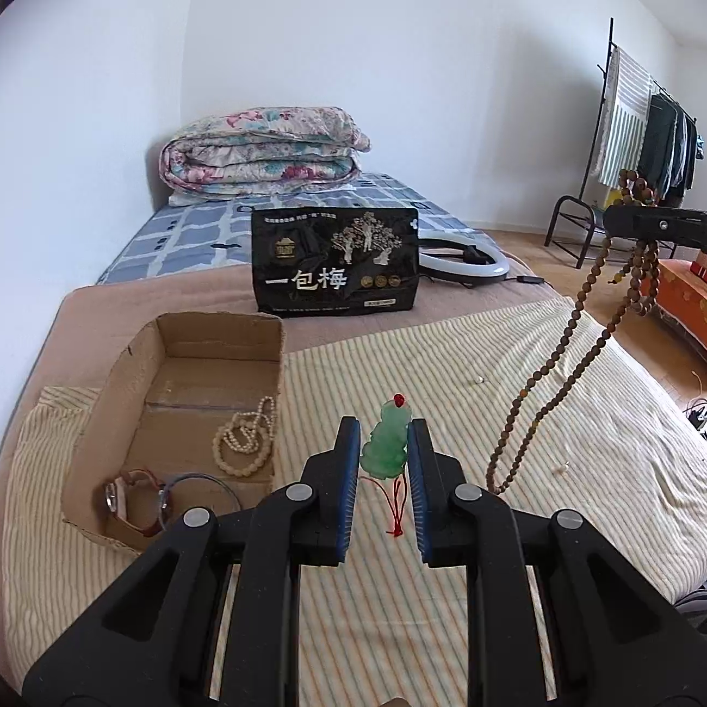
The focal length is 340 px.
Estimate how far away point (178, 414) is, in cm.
29.6
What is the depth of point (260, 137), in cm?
90.7
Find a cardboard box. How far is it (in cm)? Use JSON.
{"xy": [118, 392], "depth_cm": 25.4}
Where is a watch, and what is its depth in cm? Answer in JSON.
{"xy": [120, 496], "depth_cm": 19.3}
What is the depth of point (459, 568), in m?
0.219
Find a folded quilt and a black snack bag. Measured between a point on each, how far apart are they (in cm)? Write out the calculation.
Folded quilt: pixel (260, 149), depth: about 94.6 cm
Black snack bag: pixel (334, 268), depth: about 45.6 cm
Difference across the image: about 65.0 cm
Depth difference = 94.6 - 45.6 = 49.0 cm
Straight-line distance = sqrt(difference across the image^2 + depth difference^2) = sqrt(65.0^2 + 49.0^2) = 81.4 cm
